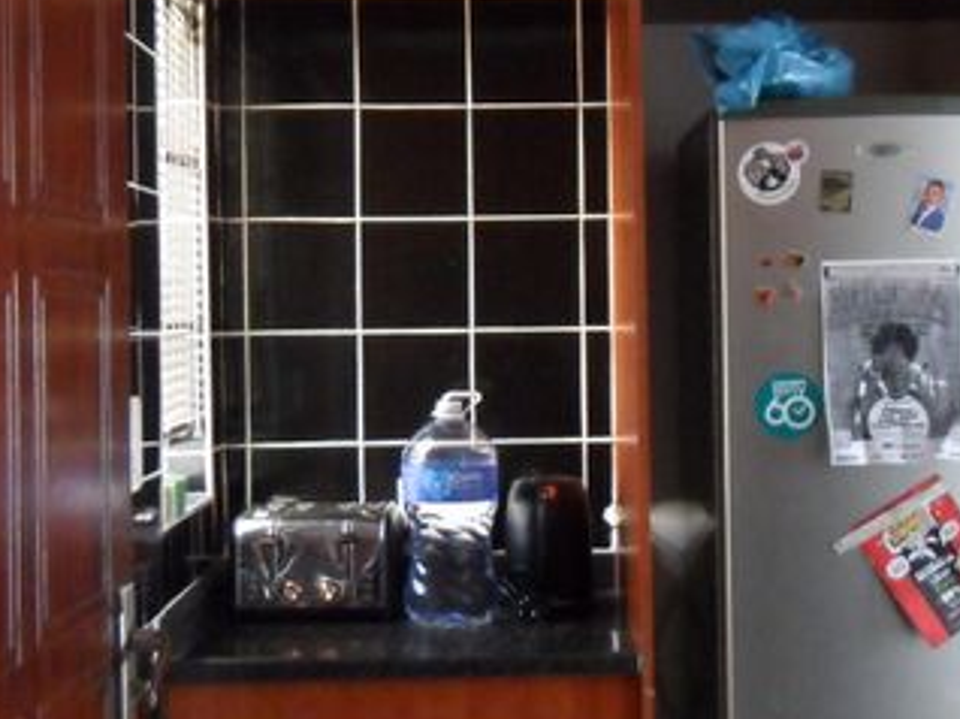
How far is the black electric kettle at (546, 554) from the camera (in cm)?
291.5
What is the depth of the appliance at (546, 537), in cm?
291.5
